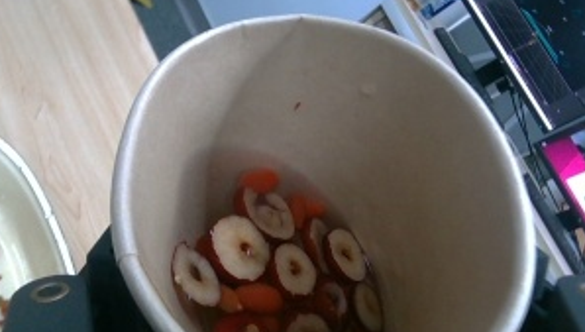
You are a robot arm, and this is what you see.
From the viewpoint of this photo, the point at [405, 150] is 11.2 centimeters away.
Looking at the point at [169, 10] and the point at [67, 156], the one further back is the point at [169, 10].
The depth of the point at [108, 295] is 7.1 centimeters.
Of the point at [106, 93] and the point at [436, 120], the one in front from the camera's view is the point at [436, 120].
